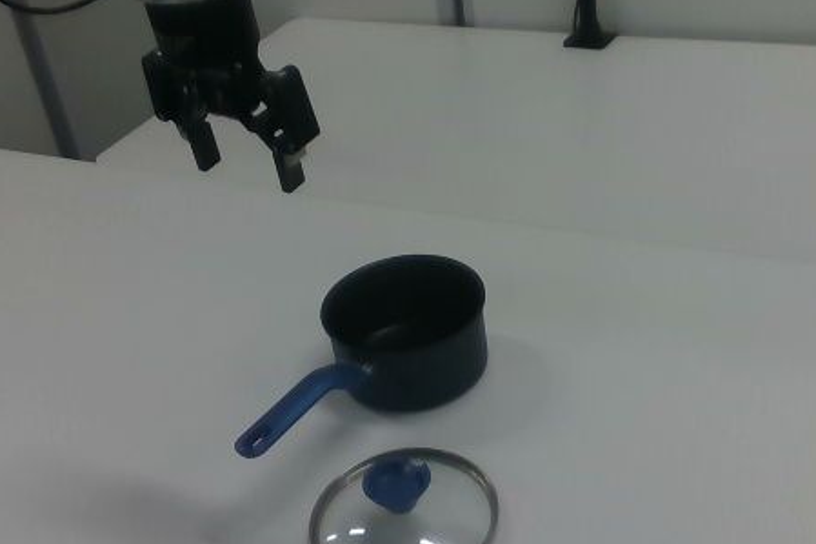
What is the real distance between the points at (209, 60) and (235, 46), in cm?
2.1
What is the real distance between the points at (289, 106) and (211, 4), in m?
0.090
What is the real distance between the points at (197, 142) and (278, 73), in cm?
13.0
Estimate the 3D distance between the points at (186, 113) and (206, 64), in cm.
8.1
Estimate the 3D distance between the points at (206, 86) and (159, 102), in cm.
6.5
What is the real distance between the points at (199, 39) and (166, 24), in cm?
2.5
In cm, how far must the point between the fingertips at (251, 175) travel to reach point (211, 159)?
4.4
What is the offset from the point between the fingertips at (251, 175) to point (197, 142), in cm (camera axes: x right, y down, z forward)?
-4.5, -2.7, 0.1
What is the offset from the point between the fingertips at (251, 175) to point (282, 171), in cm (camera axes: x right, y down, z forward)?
3.1, 0.1, -4.4
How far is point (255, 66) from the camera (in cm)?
81.9
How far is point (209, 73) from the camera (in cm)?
83.2
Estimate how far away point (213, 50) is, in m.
0.792
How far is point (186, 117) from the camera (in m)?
0.871
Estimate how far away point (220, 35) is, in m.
0.788
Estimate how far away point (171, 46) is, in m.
0.794
